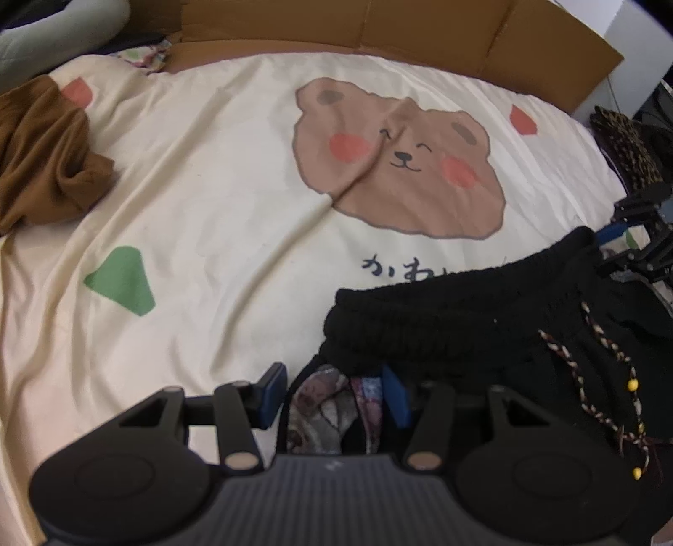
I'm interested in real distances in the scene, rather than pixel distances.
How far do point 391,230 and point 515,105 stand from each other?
0.390 metres

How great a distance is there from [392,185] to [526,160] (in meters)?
0.200

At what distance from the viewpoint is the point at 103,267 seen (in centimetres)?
16.1

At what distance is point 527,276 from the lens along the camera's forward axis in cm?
19.5

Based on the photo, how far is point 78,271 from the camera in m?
0.154

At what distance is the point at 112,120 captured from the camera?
199 millimetres

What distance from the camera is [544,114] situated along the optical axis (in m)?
0.385

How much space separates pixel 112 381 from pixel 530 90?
0.736m

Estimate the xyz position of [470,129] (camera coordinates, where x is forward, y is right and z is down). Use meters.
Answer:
(0.286, 0.147, -0.179)

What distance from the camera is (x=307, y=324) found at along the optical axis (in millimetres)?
173

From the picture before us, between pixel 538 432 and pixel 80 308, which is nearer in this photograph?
pixel 538 432

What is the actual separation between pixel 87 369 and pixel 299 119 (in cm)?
25.1

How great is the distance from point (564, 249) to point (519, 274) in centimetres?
7.3

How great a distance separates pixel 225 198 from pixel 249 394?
0.487 feet

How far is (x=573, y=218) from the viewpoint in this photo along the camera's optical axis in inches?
10.38

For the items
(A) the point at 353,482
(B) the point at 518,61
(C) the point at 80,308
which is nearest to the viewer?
(A) the point at 353,482

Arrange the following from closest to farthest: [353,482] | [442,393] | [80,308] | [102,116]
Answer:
1. [353,482]
2. [442,393]
3. [80,308]
4. [102,116]

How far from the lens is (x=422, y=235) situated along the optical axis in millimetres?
212

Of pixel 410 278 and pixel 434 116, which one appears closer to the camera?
pixel 410 278

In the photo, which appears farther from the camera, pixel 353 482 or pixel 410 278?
pixel 410 278

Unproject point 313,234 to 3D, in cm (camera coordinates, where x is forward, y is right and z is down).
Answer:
(19.8, -1.4, -3.8)

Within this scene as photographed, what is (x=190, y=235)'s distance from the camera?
0.187 meters

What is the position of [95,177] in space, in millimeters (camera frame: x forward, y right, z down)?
(158, -166, -81)
